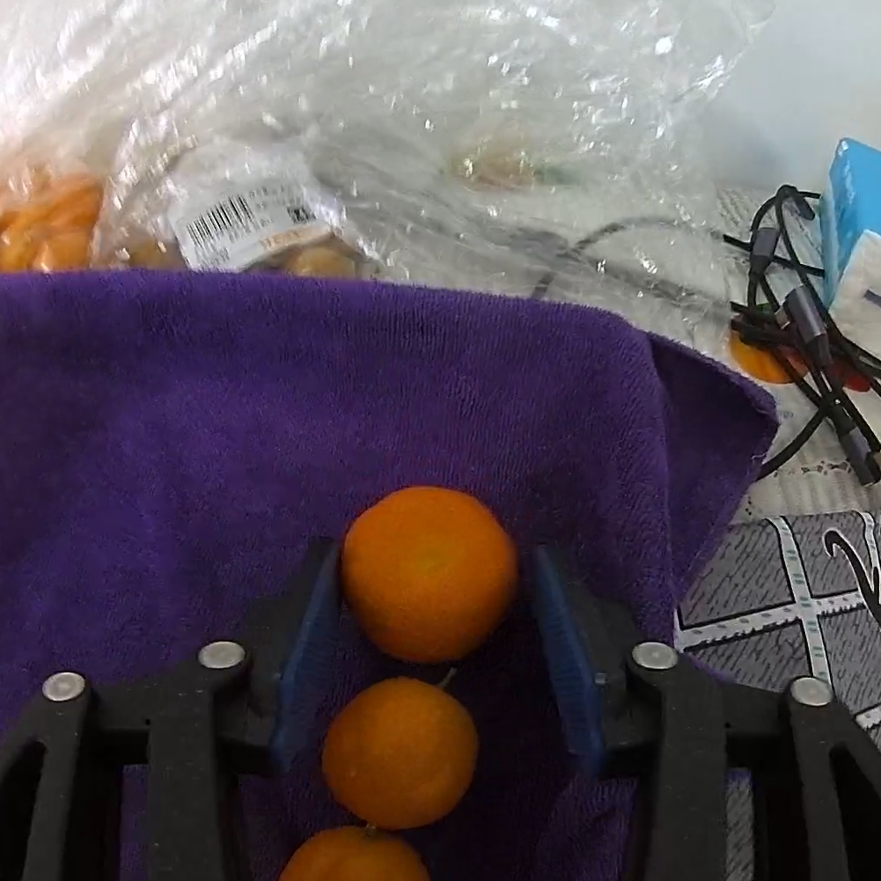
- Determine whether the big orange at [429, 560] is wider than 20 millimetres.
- yes
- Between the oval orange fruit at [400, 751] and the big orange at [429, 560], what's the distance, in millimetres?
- 38 millimetres
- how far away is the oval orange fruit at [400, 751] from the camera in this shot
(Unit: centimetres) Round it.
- 9 centimetres
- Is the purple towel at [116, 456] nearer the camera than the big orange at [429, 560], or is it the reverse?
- the big orange
